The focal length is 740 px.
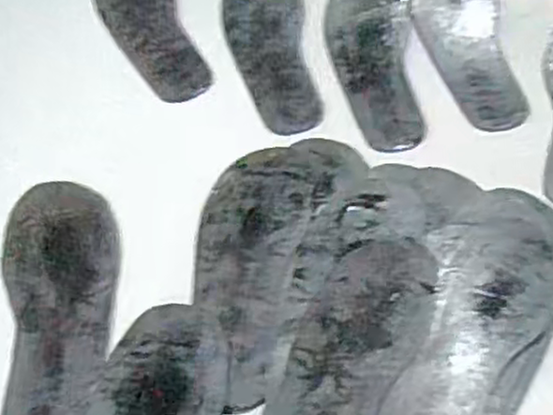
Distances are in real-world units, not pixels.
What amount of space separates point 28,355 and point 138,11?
1.329 ft

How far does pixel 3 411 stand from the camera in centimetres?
57.5

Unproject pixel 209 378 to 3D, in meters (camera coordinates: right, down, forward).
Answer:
(-0.052, 0.133, 0.574)

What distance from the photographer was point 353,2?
2.574 ft

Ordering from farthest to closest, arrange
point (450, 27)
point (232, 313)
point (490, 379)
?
point (450, 27)
point (232, 313)
point (490, 379)

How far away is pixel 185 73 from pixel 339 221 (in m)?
0.25

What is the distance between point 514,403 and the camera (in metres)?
0.53

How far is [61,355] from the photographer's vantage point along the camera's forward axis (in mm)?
599

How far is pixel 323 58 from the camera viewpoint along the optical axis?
0.76 meters

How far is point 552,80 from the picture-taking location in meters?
0.72

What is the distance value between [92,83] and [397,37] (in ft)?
1.07

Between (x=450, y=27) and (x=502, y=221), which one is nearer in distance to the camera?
(x=502, y=221)

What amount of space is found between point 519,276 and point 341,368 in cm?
16.4

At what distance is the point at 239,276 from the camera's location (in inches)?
24.30

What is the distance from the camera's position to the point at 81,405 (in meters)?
0.57

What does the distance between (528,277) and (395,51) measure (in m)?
0.29

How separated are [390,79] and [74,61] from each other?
13.61 inches

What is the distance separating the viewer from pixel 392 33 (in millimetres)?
765

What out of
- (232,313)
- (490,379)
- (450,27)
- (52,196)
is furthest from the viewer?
(450,27)

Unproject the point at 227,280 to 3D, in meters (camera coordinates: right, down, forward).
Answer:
(-0.041, 0.061, 0.617)

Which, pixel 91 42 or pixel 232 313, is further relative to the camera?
pixel 91 42

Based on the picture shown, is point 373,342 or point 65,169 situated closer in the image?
point 373,342

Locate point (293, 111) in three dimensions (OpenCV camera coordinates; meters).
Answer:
(0.017, -0.094, 0.734)
